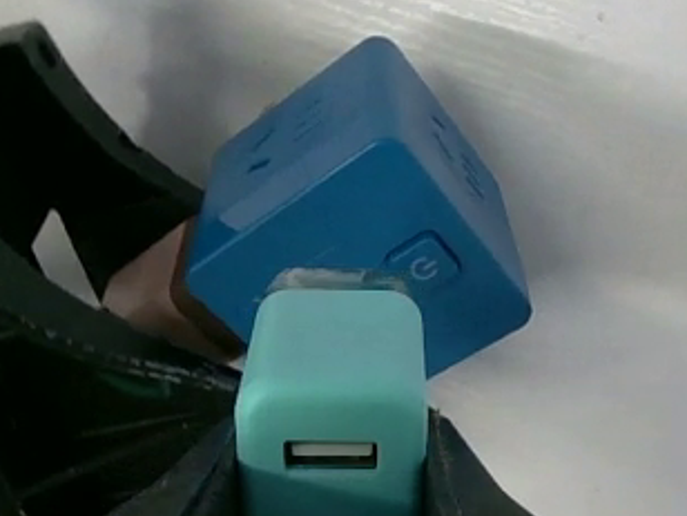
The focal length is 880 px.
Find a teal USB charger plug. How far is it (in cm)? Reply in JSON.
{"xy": [333, 403], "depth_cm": 11.7}
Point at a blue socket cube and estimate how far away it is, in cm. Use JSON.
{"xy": [357, 175], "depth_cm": 18.1}
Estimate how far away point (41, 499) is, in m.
0.202
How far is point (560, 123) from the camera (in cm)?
24.0
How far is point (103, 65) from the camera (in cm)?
28.0
